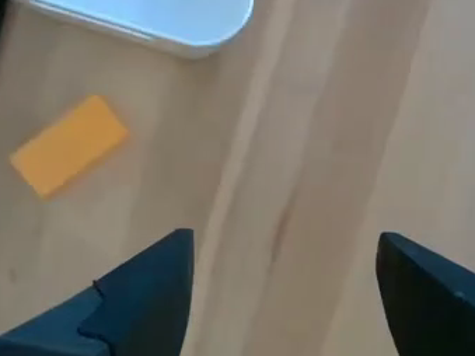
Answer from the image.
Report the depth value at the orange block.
0.268 metres
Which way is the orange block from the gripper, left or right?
left
